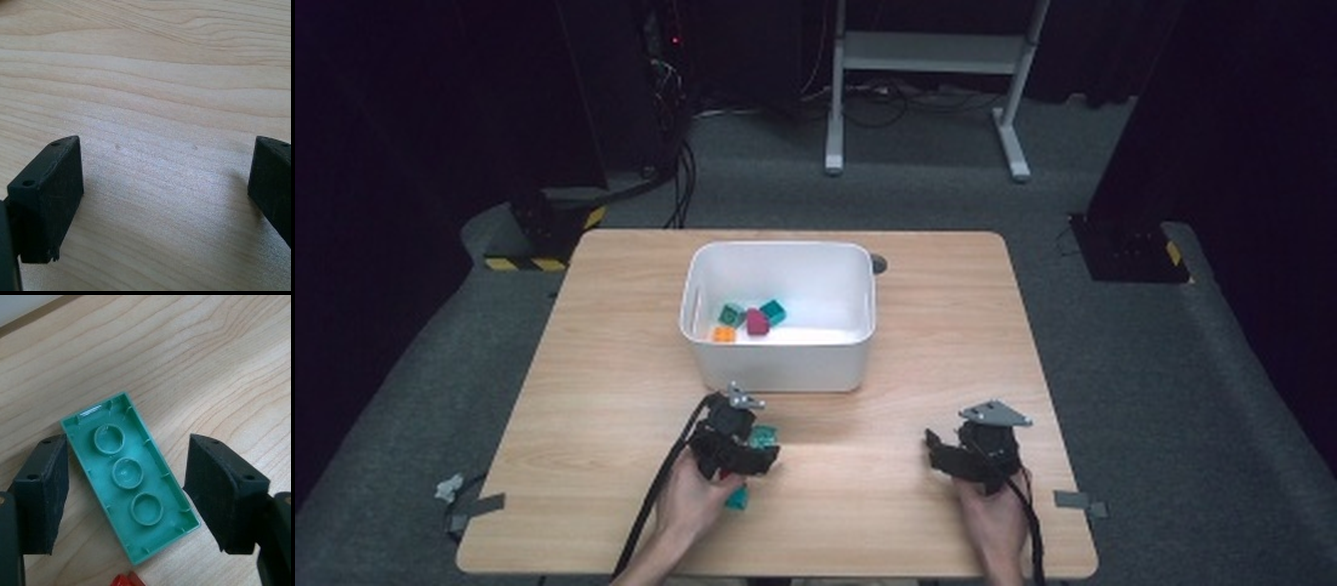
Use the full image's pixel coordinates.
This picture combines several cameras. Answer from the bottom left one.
- What depth does the camera see the green two-by-four brick at (130, 477) at? Answer in a sentence.
- By my estimate, the green two-by-four brick at (130, 477) is 11.0 cm from the camera.
- Does the camera see the surface at (229, 374) from a shorter distance than the surface at (52, 364)?
- no
- Tell me how far into the scene the surface at (214, 324) sits, measured from the camera. Answer in a sentence.
- The z-distance from the camera to the surface at (214, 324) is 15.3 cm.
- The green two-by-four brick at (130, 477) from the surface at (214, 324), distance? Answer in a sentence.
- A straight line from the green two-by-four brick at (130, 477) to the surface at (214, 324) would be 10.0 cm long.
- For the surface at (116, 402) and the surface at (212, 373), which is farther from the camera? Answer in a sentence.
- As for the surface at (116, 402) and the surface at (212, 373), the farther away is the surface at (212, 373).
- Range to the surface at (170, 340)? Answer in a sentence.
- The range from the camera to the surface at (170, 340) is 14.4 cm.
